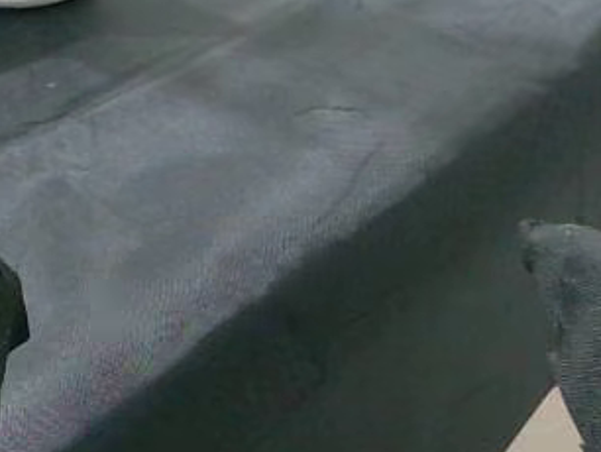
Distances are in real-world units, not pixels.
point column 403, row 28 to point column 220, row 311 dist ... 0.154 m
camera depth of point column 59, row 392 ... 0.146 m
point column 154, row 441 z-depth ... 0.150 m
point column 403, row 28 depth ... 0.283 m
camera-nearest of point column 413, row 99 and point column 548, row 248 ... point column 548, row 248
range to point column 334, row 187 ... 0.206 m
straight-line distance point column 548, row 248 to point column 154, row 441 ... 0.084 m
